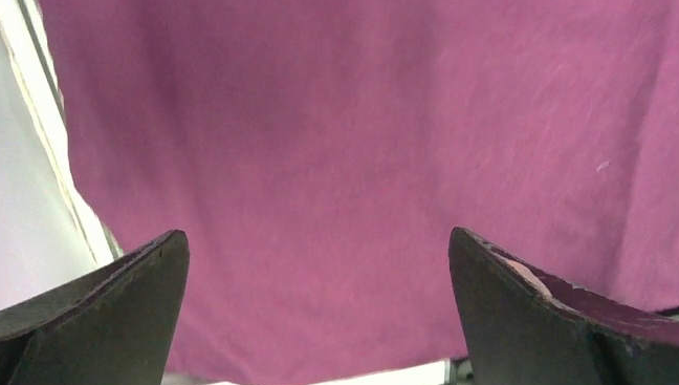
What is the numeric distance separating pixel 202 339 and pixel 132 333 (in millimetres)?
165

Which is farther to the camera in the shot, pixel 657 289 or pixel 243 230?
pixel 657 289

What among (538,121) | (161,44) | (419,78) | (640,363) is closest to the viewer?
(640,363)

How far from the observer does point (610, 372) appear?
0.222ft

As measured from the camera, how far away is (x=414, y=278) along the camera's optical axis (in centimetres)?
26.3

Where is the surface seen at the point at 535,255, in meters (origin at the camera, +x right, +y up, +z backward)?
(0.116, -0.037, -0.272)

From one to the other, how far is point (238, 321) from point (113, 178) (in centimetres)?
10.5

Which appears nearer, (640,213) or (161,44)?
(161,44)

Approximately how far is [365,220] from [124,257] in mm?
143

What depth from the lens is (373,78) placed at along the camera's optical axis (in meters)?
0.21

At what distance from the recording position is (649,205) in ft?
0.89

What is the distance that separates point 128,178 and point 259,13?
97 millimetres

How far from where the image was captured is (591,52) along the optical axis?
22.0 centimetres

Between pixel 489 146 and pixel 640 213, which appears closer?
pixel 489 146

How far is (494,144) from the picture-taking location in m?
0.23

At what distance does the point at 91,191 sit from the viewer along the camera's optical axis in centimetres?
20.8

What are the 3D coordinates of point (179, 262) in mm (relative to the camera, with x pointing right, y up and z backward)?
(-49, -22, -137)

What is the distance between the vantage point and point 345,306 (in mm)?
263

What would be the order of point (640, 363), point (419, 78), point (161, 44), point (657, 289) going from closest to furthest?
point (640, 363)
point (161, 44)
point (419, 78)
point (657, 289)

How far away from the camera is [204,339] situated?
258 mm

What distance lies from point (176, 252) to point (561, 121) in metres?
0.20

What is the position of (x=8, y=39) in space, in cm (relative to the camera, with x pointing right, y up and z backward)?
(-14.3, 6.6, -18.7)

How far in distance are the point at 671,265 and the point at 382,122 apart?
22.5cm
